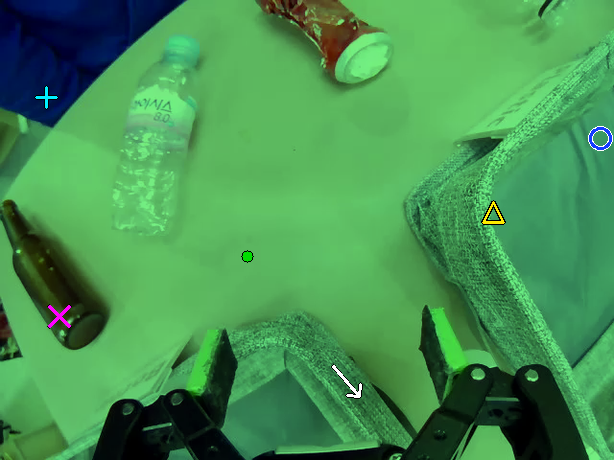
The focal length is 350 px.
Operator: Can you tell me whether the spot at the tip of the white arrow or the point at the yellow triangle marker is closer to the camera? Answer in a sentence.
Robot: It looks like the spot at the tip of the white arrow is nearer.
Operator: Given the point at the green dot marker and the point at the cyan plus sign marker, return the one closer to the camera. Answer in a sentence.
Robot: The point at the green dot marker is closest.
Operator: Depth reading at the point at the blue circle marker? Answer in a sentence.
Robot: It's about 21.4 cm away.
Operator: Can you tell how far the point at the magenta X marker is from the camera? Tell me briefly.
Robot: Looks like 23.3 cm.
